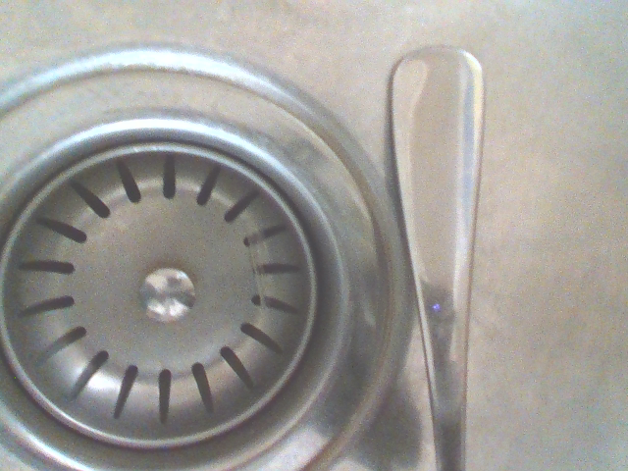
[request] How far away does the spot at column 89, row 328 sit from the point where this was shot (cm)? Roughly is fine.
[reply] 18 cm
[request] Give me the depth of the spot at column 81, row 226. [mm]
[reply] 173 mm
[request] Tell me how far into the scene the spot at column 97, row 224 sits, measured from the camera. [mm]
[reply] 173 mm
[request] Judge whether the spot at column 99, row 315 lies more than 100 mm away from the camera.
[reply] Yes
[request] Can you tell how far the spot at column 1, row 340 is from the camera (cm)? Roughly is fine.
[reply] 16 cm
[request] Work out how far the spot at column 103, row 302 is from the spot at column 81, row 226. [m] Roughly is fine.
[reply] 0.02 m
